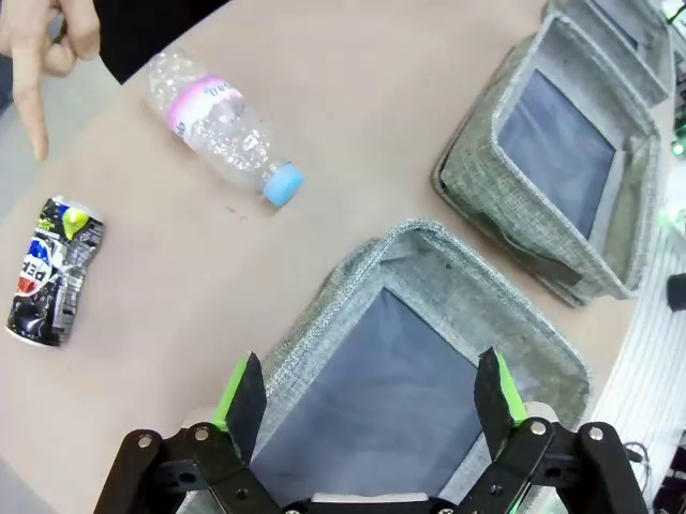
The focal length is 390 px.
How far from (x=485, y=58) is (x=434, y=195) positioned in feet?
0.675

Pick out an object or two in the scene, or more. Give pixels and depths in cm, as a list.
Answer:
- dark can (54, 273): 22.7 cm
- bottle (215, 122): 26.9 cm

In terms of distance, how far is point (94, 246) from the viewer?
262 mm

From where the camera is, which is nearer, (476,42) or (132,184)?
(132,184)

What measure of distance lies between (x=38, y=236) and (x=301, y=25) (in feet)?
1.044

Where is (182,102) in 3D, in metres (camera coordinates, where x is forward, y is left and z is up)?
(0.262, 0.127, 0.123)

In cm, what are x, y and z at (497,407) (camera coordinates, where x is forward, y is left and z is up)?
(11.2, -4.8, -4.6)

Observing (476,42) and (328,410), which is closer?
(328,410)

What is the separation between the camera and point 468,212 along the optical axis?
339mm

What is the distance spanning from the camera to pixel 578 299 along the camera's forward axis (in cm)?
35.5

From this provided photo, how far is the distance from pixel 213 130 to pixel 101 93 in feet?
4.545

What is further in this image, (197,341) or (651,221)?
(651,221)

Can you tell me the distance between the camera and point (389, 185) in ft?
1.113

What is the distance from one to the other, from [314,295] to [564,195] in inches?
11.59

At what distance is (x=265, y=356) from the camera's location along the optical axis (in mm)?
290

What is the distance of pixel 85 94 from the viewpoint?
1.182 metres

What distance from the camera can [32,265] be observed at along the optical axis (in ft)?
0.716

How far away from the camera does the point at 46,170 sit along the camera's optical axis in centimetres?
27.0
